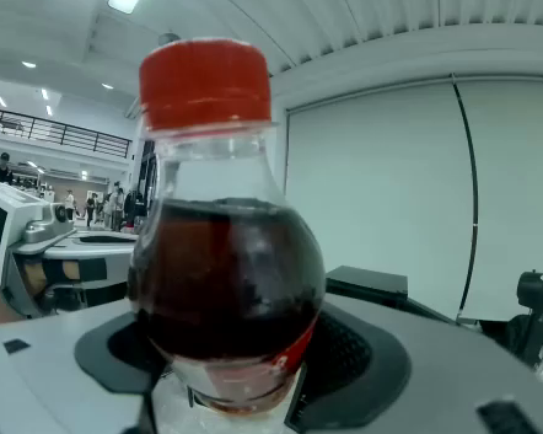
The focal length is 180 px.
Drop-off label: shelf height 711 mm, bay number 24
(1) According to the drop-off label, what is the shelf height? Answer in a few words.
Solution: 711 mm
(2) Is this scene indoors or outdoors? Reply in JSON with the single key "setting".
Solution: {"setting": "indoors"}
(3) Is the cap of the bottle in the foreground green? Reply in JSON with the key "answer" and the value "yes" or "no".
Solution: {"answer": "no"}
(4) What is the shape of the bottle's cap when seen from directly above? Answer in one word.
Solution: Round
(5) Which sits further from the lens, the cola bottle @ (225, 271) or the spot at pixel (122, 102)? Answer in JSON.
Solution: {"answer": "spot at pixel (122, 102)"}
